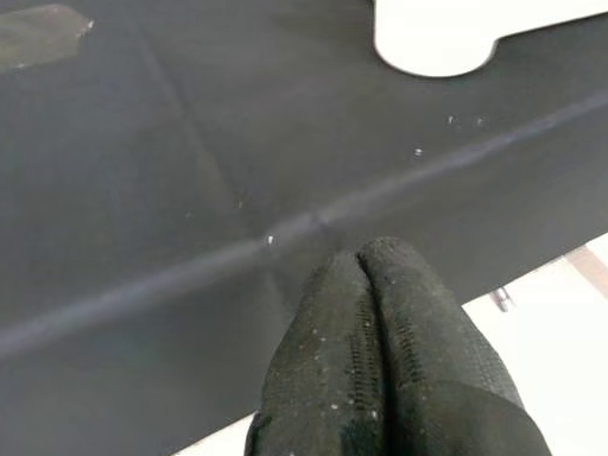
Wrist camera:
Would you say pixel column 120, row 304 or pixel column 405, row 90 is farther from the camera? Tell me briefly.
Looks like pixel column 405, row 90.
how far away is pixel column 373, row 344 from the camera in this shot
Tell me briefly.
Roughly 2.6 inches from the viewpoint.
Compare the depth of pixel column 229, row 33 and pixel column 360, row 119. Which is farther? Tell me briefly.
I think pixel column 229, row 33.
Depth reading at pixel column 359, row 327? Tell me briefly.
Pixel column 359, row 327 sits about 2.7 inches away.
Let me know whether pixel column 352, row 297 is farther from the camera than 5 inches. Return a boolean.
False
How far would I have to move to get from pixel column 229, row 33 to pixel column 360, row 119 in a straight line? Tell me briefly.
It's about 3.9 inches.
